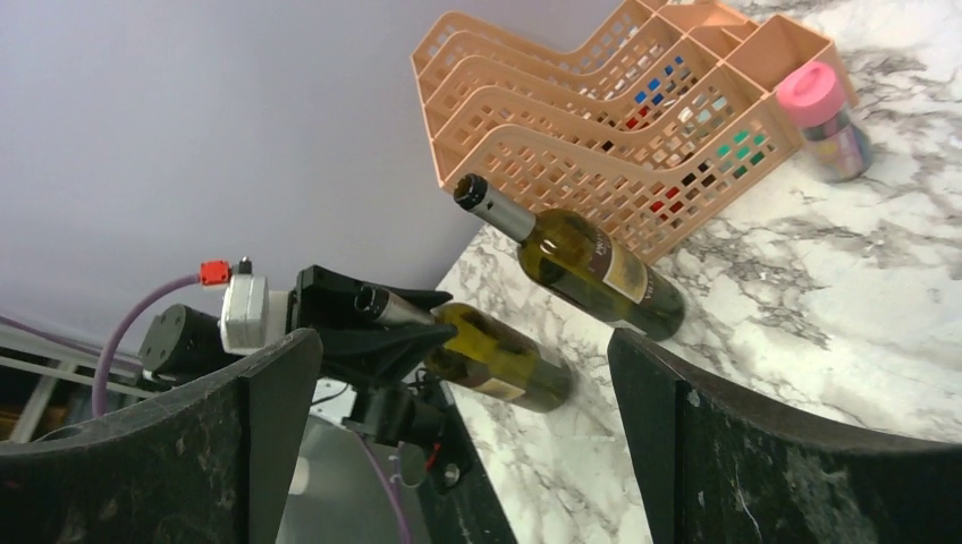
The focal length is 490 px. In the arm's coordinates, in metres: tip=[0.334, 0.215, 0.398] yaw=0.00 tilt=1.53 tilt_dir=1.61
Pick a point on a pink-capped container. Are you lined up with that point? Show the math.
Pink-capped container: at (810, 93)
Spot straight below the gripper: (834, 514)
Error right in the image ≈ 0.123 m (as if seen from straight overhead; perspective puts the point's pixel left of the landing spot)
Error up in the image ≈ 0.270 m
Image right, in the arm's axes = (cos(yaw), sin(yaw)) = (cos(0.00), sin(0.00)) = (1.000, 0.000)
Image up, in the arm's axes = (-sin(yaw), cos(yaw)) = (0.000, 1.000)
Move = error right · image right + error up · image up = 0.123 · (1.000, 0.000) + 0.270 · (0.000, 1.000) = (0.123, 0.270) m
Target = tip + move = (0.334, 0.215) + (0.123, 0.270) = (0.457, 0.485) m
Distance to move = √(0.123² + 0.270²) = 0.297 m
Lined up (within 0.02 m)? 0.297 ≥ 0.02, so no
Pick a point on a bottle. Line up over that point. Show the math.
Bottle: at (572, 260)
Spot straight below the gripper: (834, 514)
Error right in the image ≈ -0.082 m
Error up in the image ≈ 0.187 m
Image right, in the arm's axes = (cos(yaw), sin(yaw)) = (cos(0.00), sin(0.00)) = (1.000, 0.000)
Image up, in the arm's axes = (-sin(yaw), cos(yaw)) = (0.000, 1.000)
Move = error right · image right + error up · image up = -0.082 · (1.000, 0.000) + 0.187 · (0.000, 1.000) = (-0.082, 0.187) m
Target = tip + move = (0.334, 0.215) + (-0.082, 0.187) = (0.252, 0.402) m
Distance to move = √((-0.082)² + 0.187²) = 0.204 m
Lined up to begin with (within 0.02 m)? 0.204 ≥ 0.02, so no
